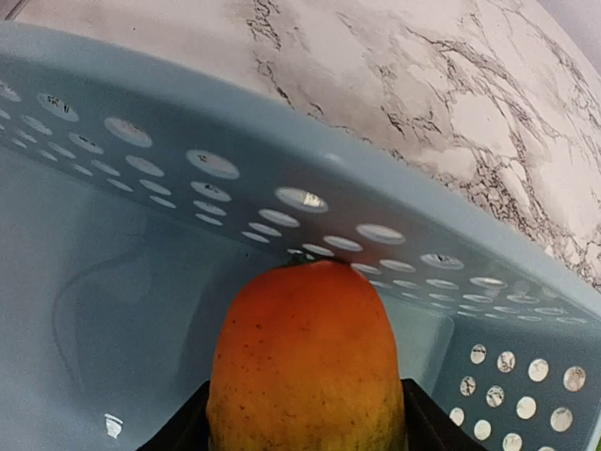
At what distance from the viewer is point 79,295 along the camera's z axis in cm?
10.4

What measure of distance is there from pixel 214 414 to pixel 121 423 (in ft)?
0.236

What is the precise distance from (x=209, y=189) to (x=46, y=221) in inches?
3.51

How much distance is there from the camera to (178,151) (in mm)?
56

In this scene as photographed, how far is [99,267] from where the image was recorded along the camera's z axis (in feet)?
0.350

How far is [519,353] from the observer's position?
0.335 feet

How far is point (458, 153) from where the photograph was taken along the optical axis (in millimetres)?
151

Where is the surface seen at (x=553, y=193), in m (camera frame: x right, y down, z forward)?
(0.180, -0.024, 0.176)

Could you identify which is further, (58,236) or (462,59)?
(462,59)

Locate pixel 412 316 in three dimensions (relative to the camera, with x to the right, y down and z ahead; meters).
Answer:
(0.051, 0.041, 0.134)

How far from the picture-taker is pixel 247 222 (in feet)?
0.291

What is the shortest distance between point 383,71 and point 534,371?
0.154 metres

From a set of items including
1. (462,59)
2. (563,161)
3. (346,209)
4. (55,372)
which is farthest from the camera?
(563,161)

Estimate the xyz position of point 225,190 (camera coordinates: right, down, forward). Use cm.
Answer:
(-1.7, -0.8, 6.9)

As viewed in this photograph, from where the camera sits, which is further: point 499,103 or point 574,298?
point 499,103

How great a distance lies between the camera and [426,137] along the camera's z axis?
0.479ft

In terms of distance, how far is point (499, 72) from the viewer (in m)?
0.174

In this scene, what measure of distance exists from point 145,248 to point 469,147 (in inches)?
6.51

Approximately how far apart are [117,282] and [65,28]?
12.4 centimetres

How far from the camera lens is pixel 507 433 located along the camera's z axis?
0.298ft

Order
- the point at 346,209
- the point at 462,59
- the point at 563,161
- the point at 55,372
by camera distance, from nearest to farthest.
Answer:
the point at 346,209 → the point at 55,372 → the point at 462,59 → the point at 563,161

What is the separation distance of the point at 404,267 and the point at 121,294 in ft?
0.336

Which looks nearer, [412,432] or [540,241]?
[412,432]
